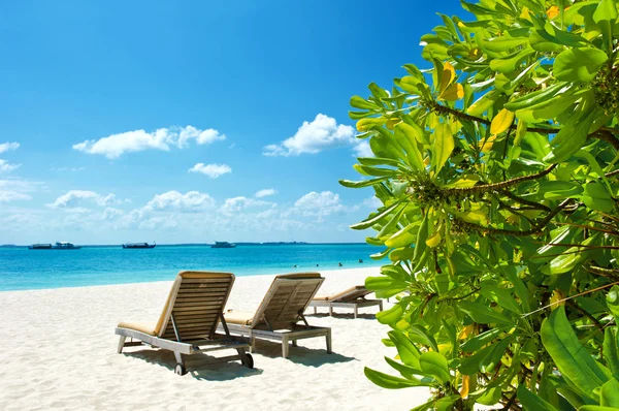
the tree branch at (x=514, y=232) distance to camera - 8 ft.
